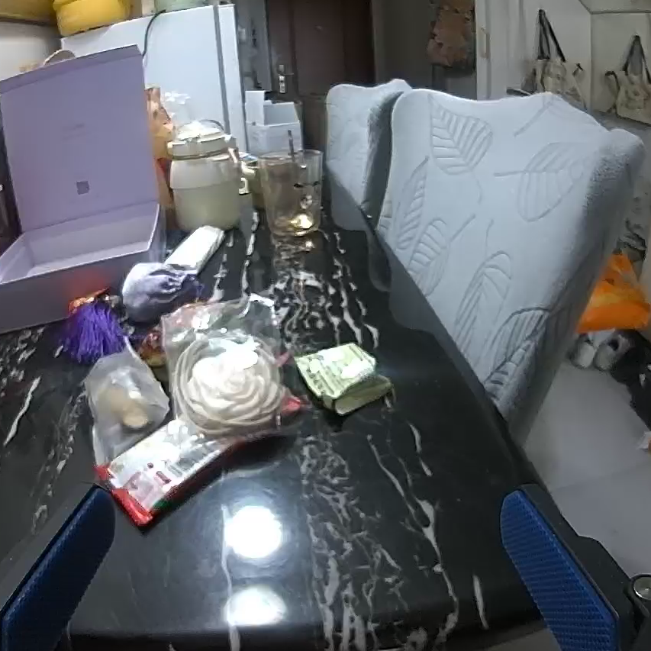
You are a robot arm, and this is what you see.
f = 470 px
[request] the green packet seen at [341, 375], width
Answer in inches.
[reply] I'd say 2.0 inches.
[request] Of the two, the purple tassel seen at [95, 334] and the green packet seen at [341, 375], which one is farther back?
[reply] That's the purple tassel.
